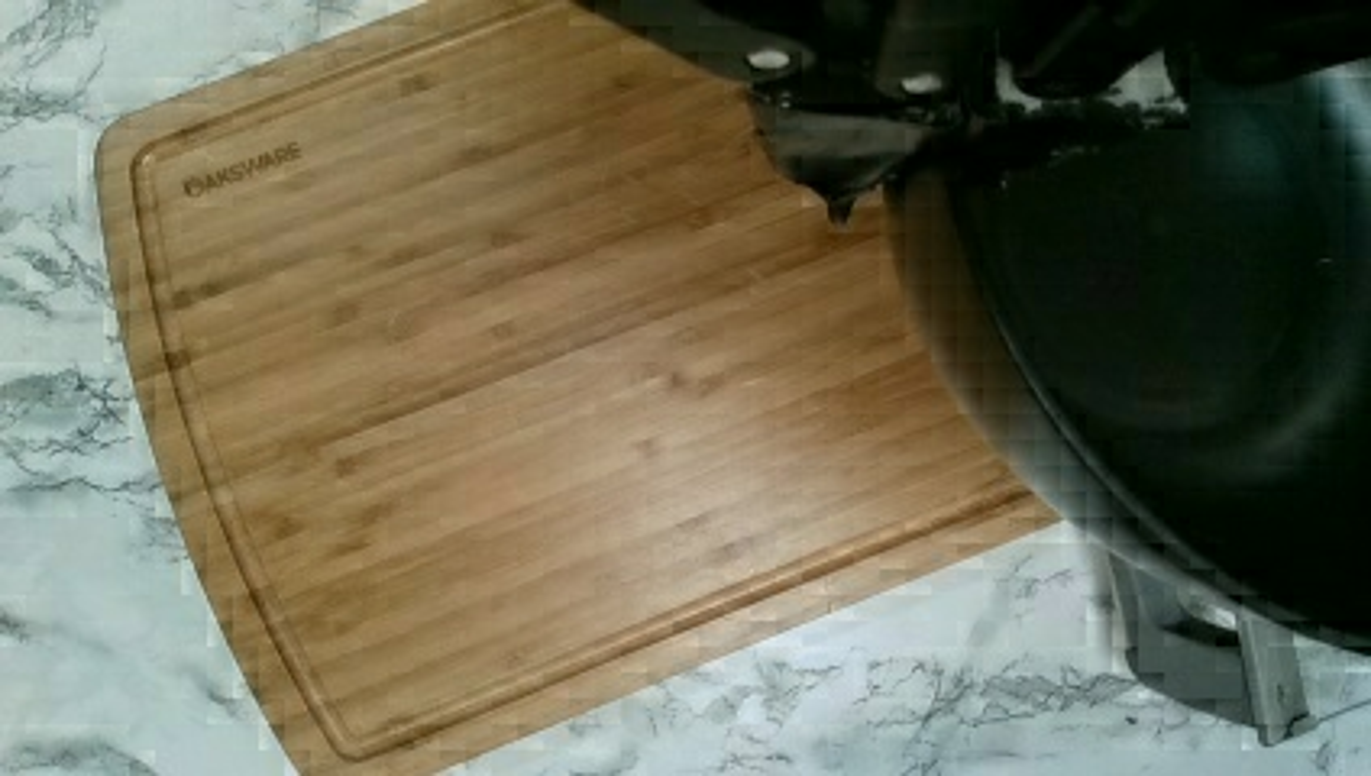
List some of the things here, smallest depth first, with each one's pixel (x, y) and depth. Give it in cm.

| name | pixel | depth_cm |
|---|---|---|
| gray metal object | [1246, 674] | 34.0 |
| wooden cutting board | [496, 379] | 40.7 |

